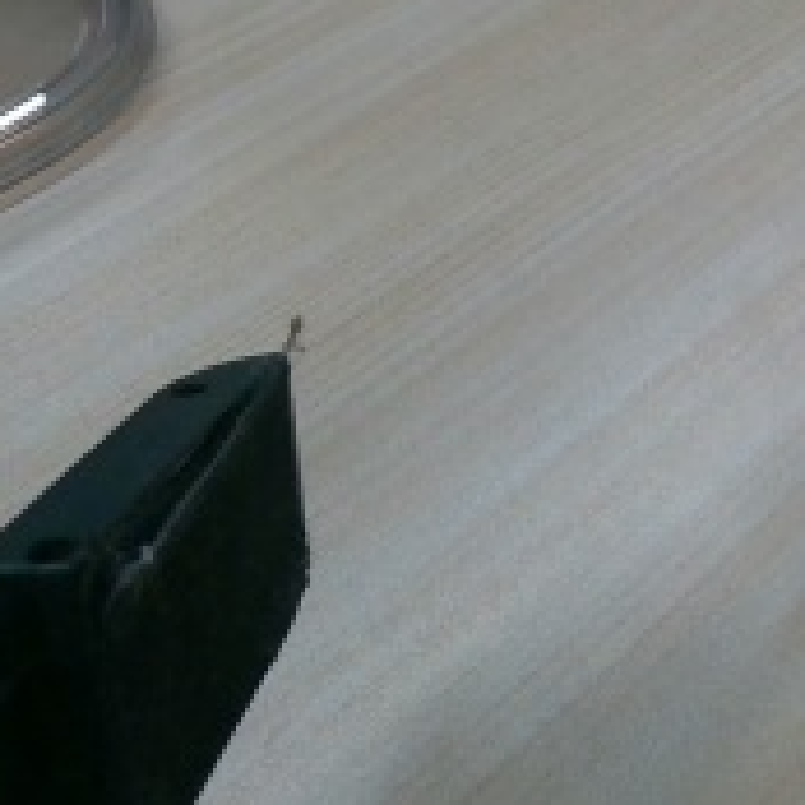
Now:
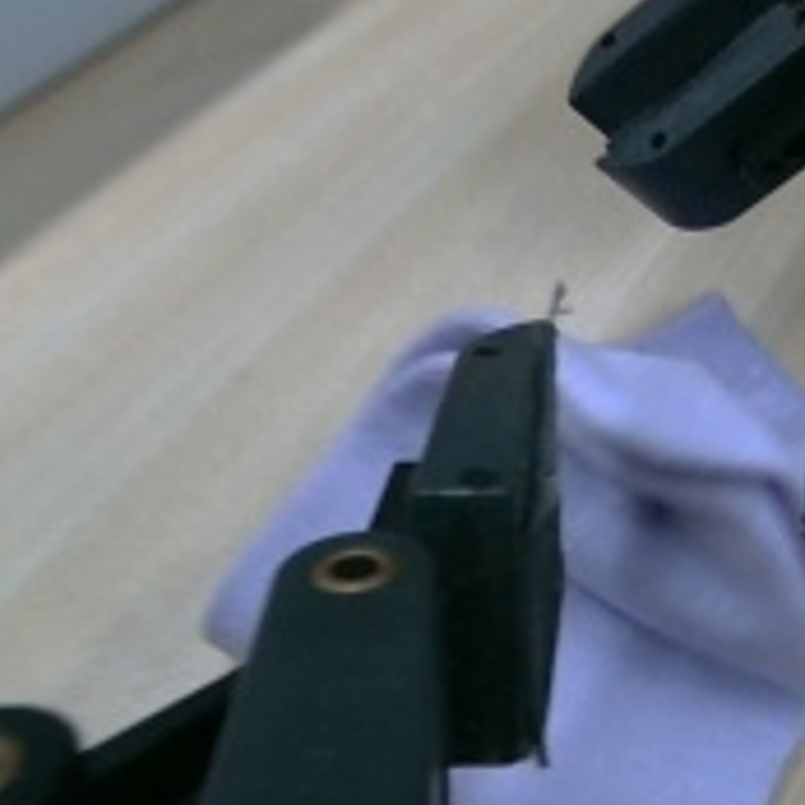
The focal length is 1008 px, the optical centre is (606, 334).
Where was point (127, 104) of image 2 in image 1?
out of view
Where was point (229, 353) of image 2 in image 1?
out of view
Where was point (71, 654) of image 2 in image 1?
out of view
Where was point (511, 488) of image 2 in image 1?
on the gripper
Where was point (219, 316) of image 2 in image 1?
out of view
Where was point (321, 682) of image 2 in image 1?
on the gripper
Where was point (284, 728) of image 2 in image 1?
on the gripper
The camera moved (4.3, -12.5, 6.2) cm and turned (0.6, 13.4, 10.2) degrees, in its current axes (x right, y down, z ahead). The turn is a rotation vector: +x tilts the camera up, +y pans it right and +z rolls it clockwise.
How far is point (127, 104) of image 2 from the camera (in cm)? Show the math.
In image 1: out of view, so can't triangulate
Depth by eye ≈ 22.4 cm
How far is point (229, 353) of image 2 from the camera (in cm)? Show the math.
In image 1: out of view, so can't triangulate
Depth by eye ≈ 19.1 cm
